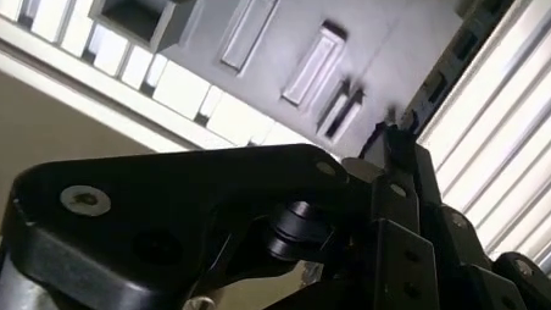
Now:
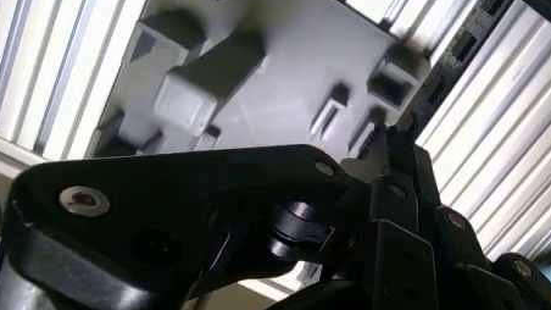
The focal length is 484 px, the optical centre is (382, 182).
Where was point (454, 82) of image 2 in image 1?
moved
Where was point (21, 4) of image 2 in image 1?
out of view
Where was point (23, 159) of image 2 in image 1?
[5, 36]
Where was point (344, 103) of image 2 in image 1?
out of view
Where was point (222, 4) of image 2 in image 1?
out of view
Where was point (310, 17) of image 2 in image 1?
out of view
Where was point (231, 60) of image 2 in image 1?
out of view
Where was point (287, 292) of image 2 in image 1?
hidden
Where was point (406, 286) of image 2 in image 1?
on the gripper
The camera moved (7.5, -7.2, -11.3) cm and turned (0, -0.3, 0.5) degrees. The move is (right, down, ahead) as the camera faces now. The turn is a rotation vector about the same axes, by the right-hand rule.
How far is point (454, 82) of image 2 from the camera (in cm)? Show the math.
Match in image 1: it moved, so can't triangulate
Estimated depth ≈ 16.2 cm
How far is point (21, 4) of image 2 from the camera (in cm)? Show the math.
Match in image 1: out of view, so can't triangulate
Estimated depth ≈ 36.1 cm
